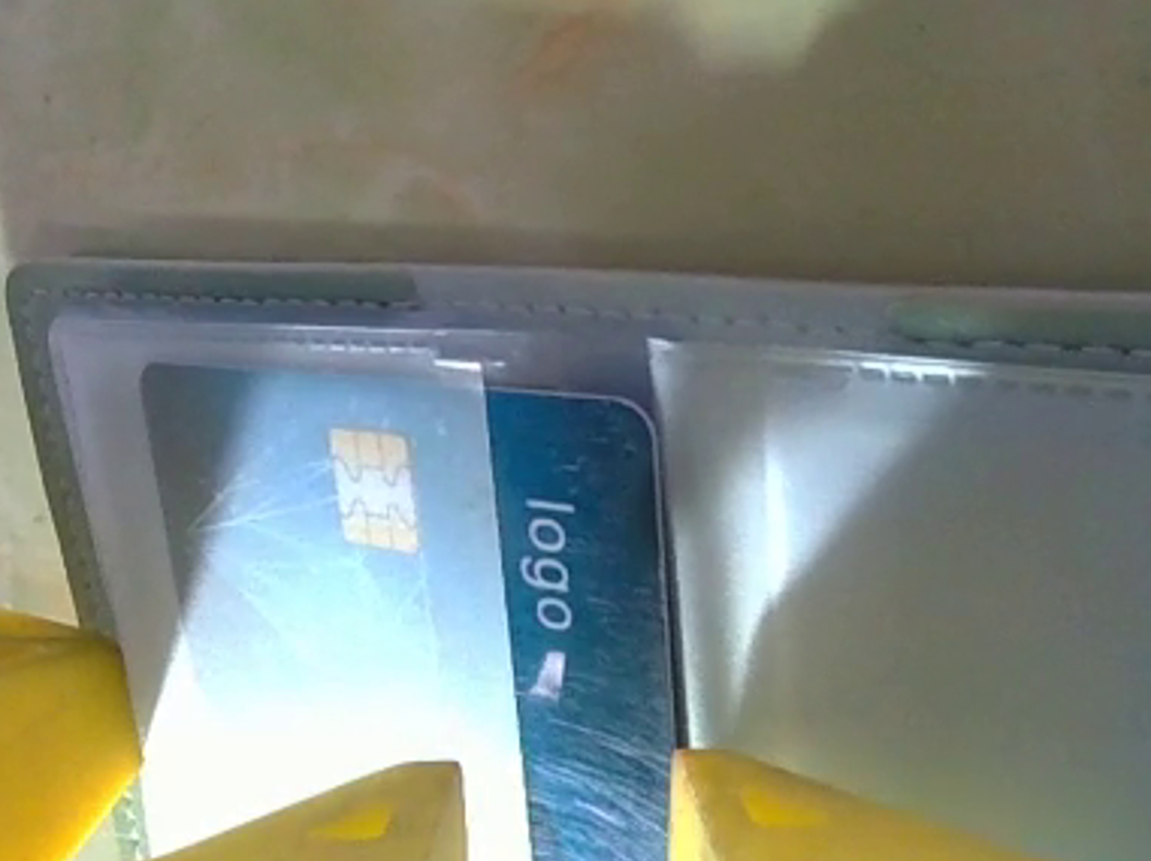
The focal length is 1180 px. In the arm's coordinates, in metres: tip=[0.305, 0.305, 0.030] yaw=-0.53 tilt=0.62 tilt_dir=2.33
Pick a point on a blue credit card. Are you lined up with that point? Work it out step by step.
Blue credit card: at (575, 457)
Going straight down, the gripper lands at: (611, 771)
Error right in the picture ≈ -0.002 m
Error up in the picture ≈ 0.028 m
Picture right, in the arm's axes = (cos(yaw), sin(yaw)) = (cos(-0.53), sin(-0.53)) = (0.863, -0.506)
Picture up, in the arm's axes = (-sin(yaw), cos(yaw)) = (0.506, 0.863)
Move = error right × picture right + error up × picture up = -0.002 × (0.863, -0.506) + 0.028 × (0.506, 0.863) = (0.012, 0.025) m
Goal = tip + move = (0.305, 0.305) + (0.012, 0.025) = (0.317, 0.330) m
Length of the move = √(0.012² + 0.025²) = 0.028 m
Lined up (within 0.02 m)? 0.028 ≥ 0.02, so no
